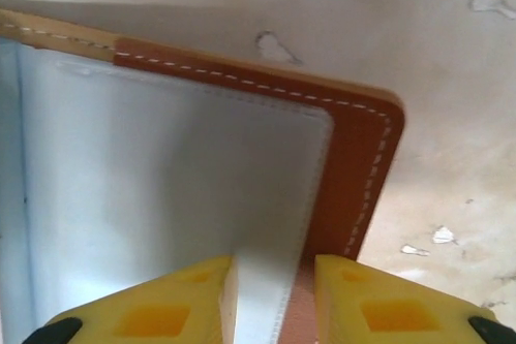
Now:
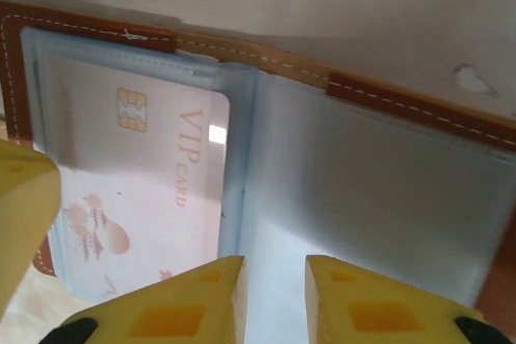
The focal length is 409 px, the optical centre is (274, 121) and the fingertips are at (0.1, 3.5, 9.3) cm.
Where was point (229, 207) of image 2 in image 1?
[5, 226]
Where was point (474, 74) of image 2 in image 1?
[276, 42]
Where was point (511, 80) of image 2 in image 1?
[311, 46]
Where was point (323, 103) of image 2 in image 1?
[111, 77]
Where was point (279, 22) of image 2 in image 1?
out of view
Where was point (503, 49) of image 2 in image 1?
[301, 14]
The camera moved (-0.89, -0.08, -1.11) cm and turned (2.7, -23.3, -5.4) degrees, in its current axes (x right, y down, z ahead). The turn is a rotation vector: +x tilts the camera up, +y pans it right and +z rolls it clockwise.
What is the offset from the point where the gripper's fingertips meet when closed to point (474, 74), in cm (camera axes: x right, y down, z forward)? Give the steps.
Same point in image 1: (276, 42)
Lens distortion: small, but the point shifts too little to triangulate reliably
Depth by eye ~ 9.6 cm
Right of the camera = (x - centre x) * depth / focal length = (474 - 274) * 9.6 / 409 = 4.7 cm
Down from the camera = (y - centre y) * depth / focal length = (74 - 121) * 9.6 / 409 = -1.1 cm
Offset = (right, down, depth) - fingertips = (4.7, -1.1, 9.6) - (0.1, 3.5, 9.3) = (4.6, -4.6, 0.3) cm
Is that point where the fingertips would close? no
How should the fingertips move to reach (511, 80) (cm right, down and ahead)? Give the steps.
Same point in image 1: (311, 46)
Lens distortion: small
Without the rotation = (311, 46) rotated by (-2.7, 23.3, 5.4) degrees = (502, 70)
Shift in y = 70 - 80 = -10 px
Pixels from centre = 70 - 121 = -51 px
Depth = (focal length * move down - pixels from centre * move ahead) / shift = (409 * (-0.08) - (-51) * (-1.11)) / (-10) = (-32.72 - 56.61) / (-10) = -89.33 / (-10) = 8.9 cm
Right of the camera = (x - centre x) * depth / focal length = (511 - 274) * 8.9 / 409 = 5.2 cm
Down from the camera = (y - centre y) * depth / focal length = (80 - 121) * 8.9 / 409 = -0.9 cm
Offset = (right, down, depth) - fingertips = (5.2, -0.9, 8.9) - (0.1, 3.5, 9.3) = (5.1, -4.4, -0.4) cm
Is that point where the fingertips would close? no
